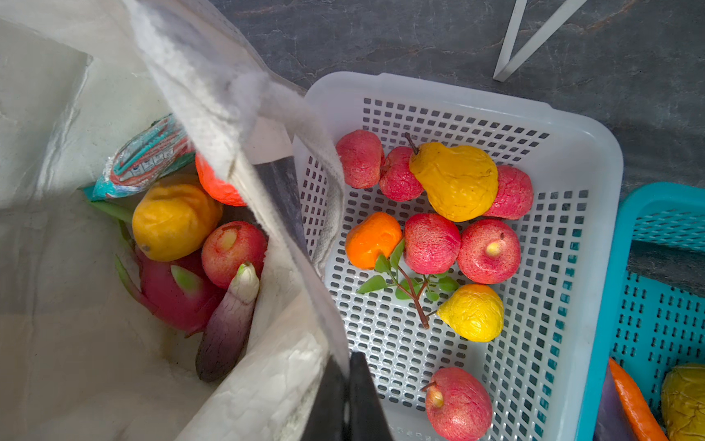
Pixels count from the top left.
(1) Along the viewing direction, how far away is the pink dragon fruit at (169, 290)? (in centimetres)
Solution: 26.3
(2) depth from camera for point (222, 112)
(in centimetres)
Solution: 6.7
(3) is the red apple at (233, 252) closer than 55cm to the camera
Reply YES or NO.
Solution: YES.
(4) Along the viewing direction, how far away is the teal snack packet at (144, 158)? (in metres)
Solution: 0.226
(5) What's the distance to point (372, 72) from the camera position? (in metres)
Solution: 0.342
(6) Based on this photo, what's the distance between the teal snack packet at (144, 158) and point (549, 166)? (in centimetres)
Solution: 36.1
